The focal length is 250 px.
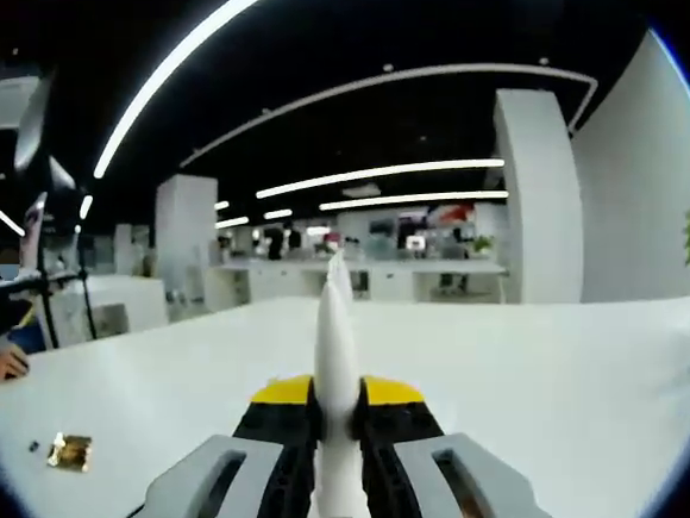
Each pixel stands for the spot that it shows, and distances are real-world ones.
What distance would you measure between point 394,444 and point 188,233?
4625 millimetres

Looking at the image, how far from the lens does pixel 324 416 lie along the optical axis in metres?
0.09

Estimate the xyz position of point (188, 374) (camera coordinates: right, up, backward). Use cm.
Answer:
(-27.1, -19.9, -34.4)

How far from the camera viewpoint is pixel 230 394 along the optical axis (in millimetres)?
304

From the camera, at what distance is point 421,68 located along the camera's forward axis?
1858 mm

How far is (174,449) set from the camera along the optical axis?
0.16 metres

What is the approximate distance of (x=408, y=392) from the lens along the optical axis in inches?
3.86

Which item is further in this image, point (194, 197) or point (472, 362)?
point (194, 197)

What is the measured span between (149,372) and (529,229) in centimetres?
274.4

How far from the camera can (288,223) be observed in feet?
16.79

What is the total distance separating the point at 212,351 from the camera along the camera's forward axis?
1.495 ft

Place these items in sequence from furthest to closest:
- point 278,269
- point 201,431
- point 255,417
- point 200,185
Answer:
point 200,185, point 278,269, point 201,431, point 255,417

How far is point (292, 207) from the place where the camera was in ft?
16.45

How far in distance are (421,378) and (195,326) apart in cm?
60.1

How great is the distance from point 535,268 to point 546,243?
0.27 m

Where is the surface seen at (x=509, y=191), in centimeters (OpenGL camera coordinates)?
(178.4, 74.8, -224.8)

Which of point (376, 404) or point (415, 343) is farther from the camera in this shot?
point (415, 343)
